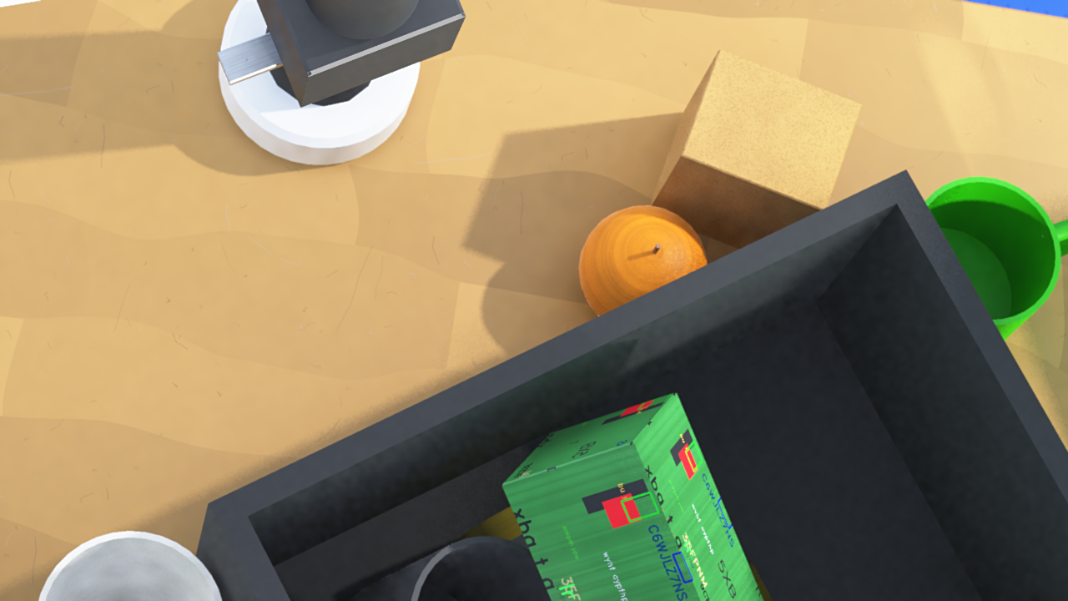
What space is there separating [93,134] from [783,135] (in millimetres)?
363

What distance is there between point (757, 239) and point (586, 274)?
101 millimetres

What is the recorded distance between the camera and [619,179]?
5.525 feet

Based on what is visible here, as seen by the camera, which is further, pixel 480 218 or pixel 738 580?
pixel 480 218

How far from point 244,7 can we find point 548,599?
36.9 centimetres

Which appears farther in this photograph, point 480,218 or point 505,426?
point 480,218

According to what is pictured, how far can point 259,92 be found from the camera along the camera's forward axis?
5.346ft

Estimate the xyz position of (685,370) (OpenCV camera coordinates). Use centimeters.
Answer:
(8.0, 3.7, 165.5)

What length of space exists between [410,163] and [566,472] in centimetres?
28.7

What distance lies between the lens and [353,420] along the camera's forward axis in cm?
162.2

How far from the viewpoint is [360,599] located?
4.981 ft

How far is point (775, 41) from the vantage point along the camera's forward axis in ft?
5.649

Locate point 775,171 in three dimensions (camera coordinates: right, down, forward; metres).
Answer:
(0.124, -0.066, 1.597)

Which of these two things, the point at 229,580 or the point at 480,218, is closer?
the point at 229,580

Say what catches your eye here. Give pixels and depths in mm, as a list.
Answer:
- box (753, 152): 1598 mm

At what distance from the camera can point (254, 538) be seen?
56.01 inches

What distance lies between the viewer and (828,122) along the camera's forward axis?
1.609 metres

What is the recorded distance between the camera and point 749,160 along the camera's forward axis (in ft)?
5.237
